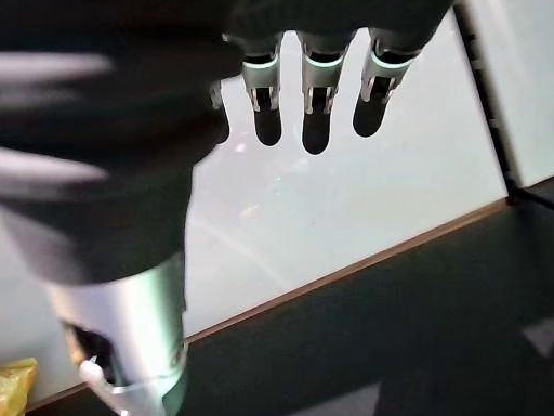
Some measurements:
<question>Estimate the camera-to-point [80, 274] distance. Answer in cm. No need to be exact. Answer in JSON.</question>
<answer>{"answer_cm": 6}</answer>
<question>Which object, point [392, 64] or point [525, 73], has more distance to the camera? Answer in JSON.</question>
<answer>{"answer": "point [525, 73]"}</answer>
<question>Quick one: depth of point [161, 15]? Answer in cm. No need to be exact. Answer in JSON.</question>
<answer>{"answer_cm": 5}</answer>
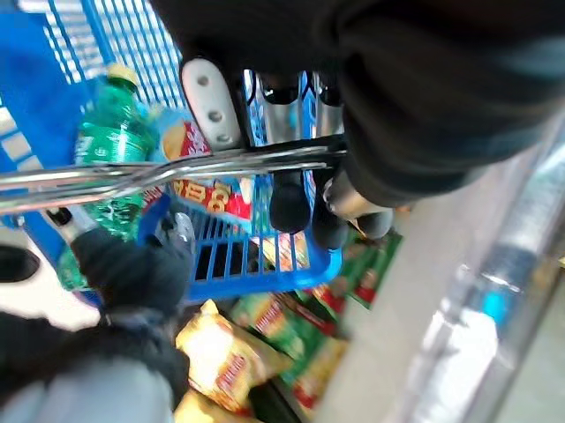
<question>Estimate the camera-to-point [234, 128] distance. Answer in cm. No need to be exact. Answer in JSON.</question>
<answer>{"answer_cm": 10}</answer>
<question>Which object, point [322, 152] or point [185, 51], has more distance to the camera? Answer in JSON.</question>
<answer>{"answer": "point [322, 152]"}</answer>
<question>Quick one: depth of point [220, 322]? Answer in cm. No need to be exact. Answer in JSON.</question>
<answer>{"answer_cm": 68}</answer>
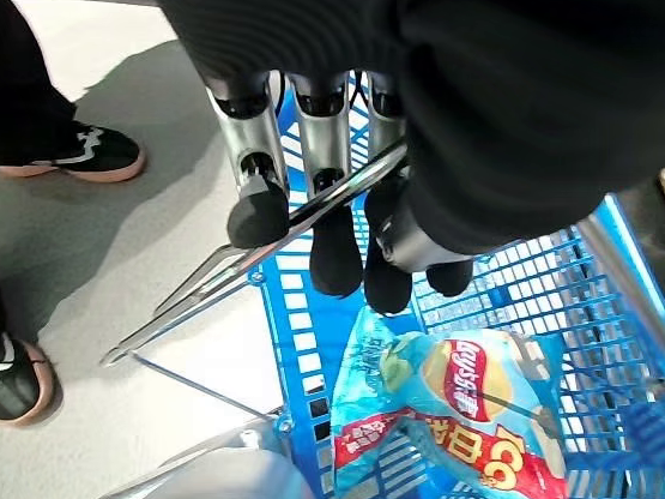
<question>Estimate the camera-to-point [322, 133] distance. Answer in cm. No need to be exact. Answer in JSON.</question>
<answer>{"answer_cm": 13}</answer>
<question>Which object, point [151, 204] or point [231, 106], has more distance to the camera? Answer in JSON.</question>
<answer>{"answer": "point [151, 204]"}</answer>
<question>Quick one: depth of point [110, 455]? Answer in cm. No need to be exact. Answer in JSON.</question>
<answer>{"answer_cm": 51}</answer>
